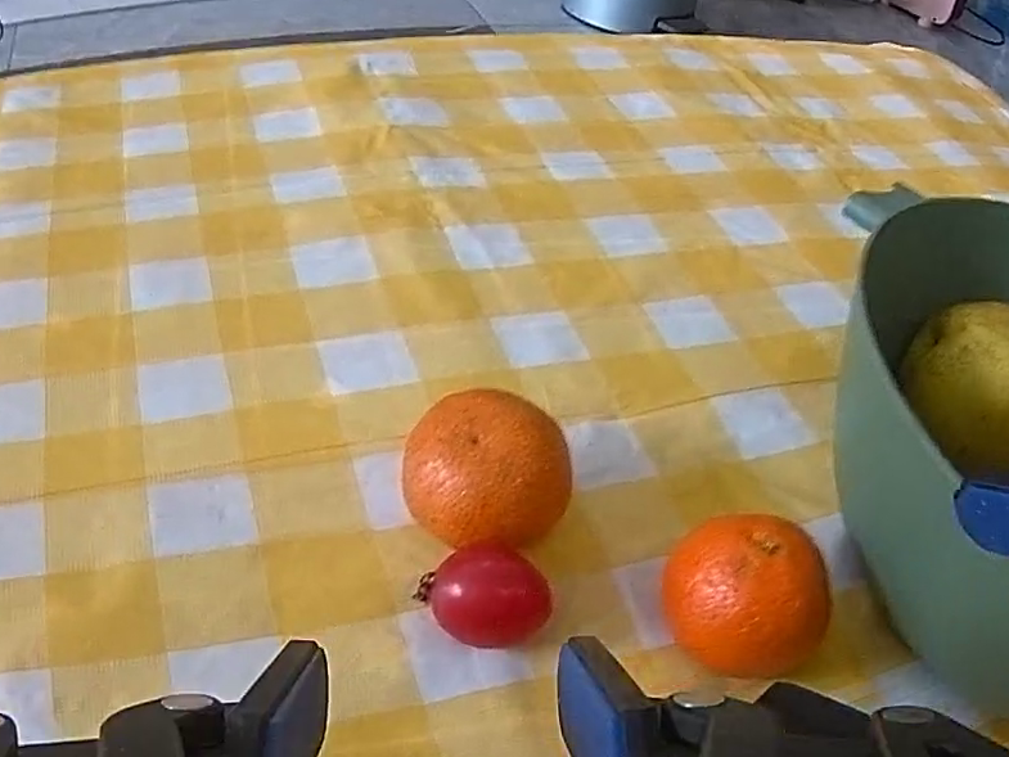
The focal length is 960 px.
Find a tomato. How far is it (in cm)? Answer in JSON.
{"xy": [489, 598], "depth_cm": 24.1}
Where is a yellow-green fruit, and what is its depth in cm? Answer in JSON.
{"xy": [989, 390], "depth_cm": 27.3}
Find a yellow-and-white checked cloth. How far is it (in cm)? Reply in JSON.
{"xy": [32, 395], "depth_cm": 30.4}
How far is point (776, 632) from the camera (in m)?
0.233
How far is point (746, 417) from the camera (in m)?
0.326
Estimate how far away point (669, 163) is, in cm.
44.3
